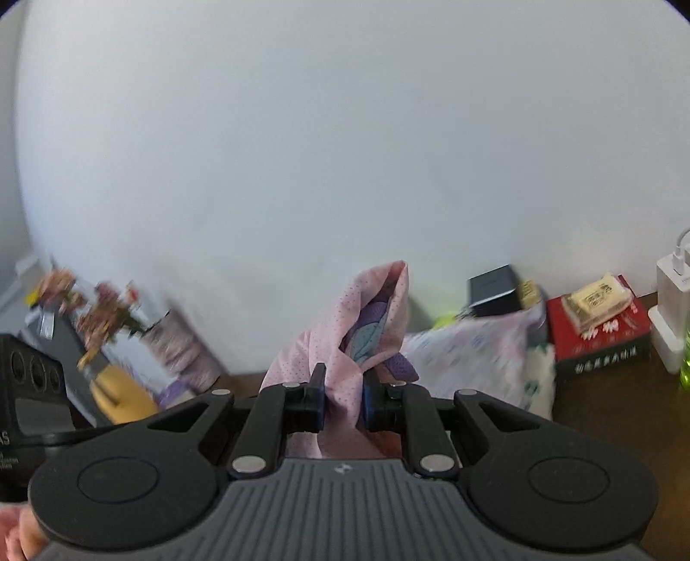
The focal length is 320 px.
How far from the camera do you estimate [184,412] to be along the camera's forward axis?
75 mm

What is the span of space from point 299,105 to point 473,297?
0.961 feet

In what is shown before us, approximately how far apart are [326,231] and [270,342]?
31.0cm

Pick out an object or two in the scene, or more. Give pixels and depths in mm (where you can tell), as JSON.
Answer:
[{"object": "red box", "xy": [602, 332], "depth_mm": 237}, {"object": "flower vase", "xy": [99, 311], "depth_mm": 658}, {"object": "white charger", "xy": [673, 302]}, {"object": "pink garment", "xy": [345, 332], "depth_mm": 124}, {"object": "dark box", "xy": [494, 285], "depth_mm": 320}]

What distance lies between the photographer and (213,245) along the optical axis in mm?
546

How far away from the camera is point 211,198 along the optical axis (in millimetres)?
480

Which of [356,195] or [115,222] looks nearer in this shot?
[356,195]

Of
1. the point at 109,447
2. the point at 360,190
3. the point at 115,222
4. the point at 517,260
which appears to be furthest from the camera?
the point at 115,222

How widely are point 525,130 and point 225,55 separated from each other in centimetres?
37.1

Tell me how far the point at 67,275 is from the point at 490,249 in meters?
0.988

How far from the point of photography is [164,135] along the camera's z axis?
17.48 inches

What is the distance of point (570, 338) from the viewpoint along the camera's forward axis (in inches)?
10.38

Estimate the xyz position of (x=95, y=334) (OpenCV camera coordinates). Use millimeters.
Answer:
(-653, 102, 658)

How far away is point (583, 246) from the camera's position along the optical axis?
10.70 inches

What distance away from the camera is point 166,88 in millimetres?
382

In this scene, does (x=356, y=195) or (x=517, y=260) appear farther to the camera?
(x=356, y=195)

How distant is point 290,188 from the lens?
0.404 meters

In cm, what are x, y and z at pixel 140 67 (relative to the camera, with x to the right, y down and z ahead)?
(-35.7, -39.7, 37.3)
